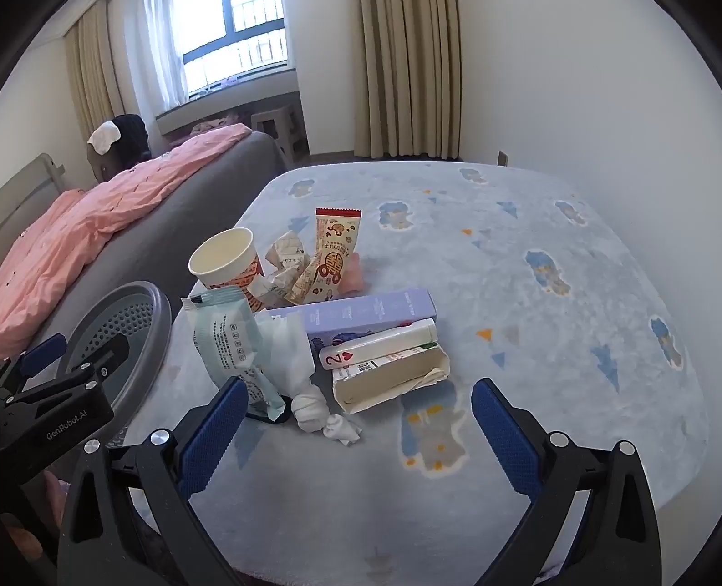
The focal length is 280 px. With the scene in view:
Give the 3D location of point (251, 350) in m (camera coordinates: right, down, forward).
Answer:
(-0.068, 0.035, 0.161)

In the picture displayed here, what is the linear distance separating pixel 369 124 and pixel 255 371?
72.10 inches

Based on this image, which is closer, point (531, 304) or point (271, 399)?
point (271, 399)

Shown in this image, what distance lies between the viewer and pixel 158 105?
1617 mm

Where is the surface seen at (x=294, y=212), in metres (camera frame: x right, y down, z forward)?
(-0.110, -0.134, 0.442)

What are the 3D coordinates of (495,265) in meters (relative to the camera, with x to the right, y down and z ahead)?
(0.165, -0.035, 0.313)

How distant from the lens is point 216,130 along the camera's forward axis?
86.9 centimetres

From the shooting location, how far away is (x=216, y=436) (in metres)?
0.075

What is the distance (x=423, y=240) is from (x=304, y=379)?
0.248m

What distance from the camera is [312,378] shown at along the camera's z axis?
0.758ft

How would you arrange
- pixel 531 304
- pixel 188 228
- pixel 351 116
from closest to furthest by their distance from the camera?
pixel 531 304 < pixel 188 228 < pixel 351 116

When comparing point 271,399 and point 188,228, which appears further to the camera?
point 188,228

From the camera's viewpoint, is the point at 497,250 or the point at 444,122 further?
the point at 444,122

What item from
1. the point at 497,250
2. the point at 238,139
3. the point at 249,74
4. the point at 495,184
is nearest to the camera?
the point at 497,250

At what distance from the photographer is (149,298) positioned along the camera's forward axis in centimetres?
33.1

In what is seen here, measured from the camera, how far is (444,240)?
0.353 meters

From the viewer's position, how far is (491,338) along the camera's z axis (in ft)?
0.795

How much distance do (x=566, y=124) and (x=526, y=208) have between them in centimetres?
49.9

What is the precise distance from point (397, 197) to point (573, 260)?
0.979 feet

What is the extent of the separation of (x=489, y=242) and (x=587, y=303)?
0.514 ft

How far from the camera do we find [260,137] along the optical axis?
3.098 feet

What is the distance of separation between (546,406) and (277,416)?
21.9cm

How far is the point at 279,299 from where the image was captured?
0.859 feet
